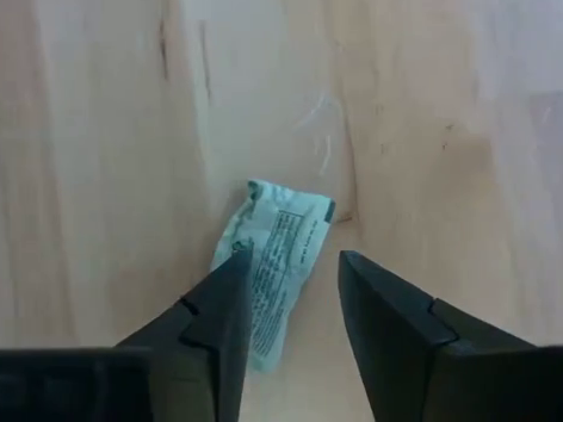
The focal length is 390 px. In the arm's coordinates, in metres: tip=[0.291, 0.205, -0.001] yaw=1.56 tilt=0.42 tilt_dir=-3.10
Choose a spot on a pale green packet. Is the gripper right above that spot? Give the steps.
Pale green packet: at (278, 223)
Going straight down, the gripper lands at: (304, 270)
Error right in the image ≈ -0.007 m
Error up in the image ≈ 0.013 m
Image right, in the arm's axes = (cos(yaw), sin(yaw)) = (cos(1.56), sin(1.56)) = (0.011, 1.000)
Image up, in the arm's axes = (-sin(yaw), cos(yaw)) = (-1.000, 0.011)
Move = error right * image right + error up * image up = -0.007 * (0.011, 1.000) + 0.013 * (-1.000, 0.011) = (-0.013, -0.007) m
Target = tip + move = (0.291, 0.205) + (-0.013, -0.007) = (0.278, 0.198) m
Distance to move = sqrt((-0.013)^2 + (-0.007)^2) = 0.015 m
Lined up (within 0.02 m)? 0.015 < 0.02, so yes
